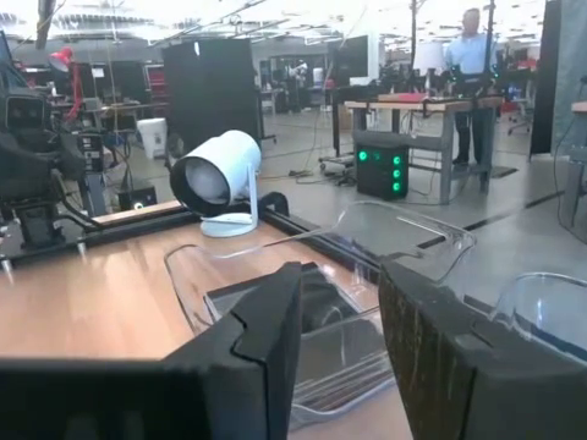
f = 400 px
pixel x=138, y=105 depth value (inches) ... 189.7
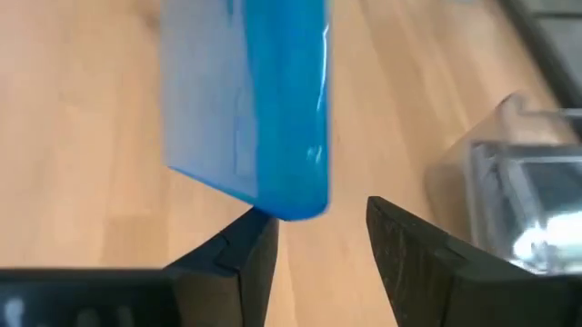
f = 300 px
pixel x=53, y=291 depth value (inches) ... 1.4
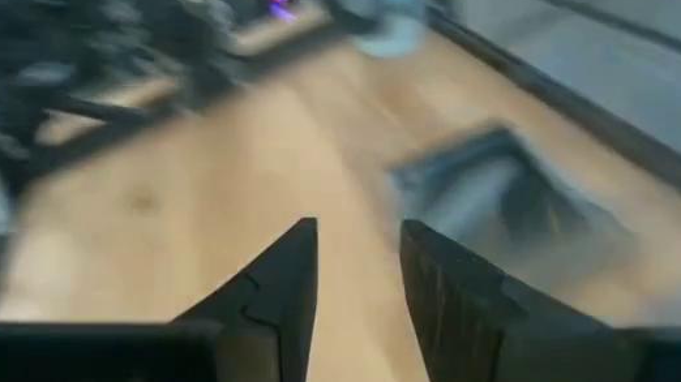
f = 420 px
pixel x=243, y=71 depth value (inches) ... 28.4
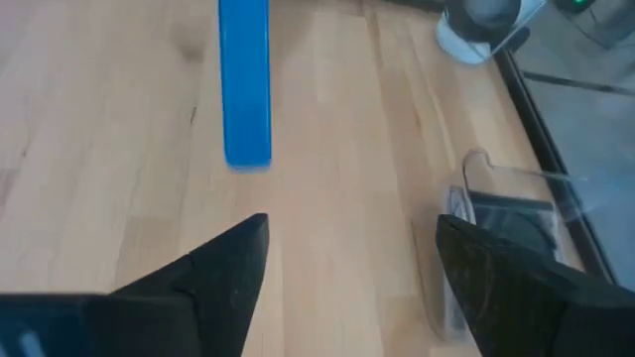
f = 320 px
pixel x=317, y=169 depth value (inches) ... 14.1
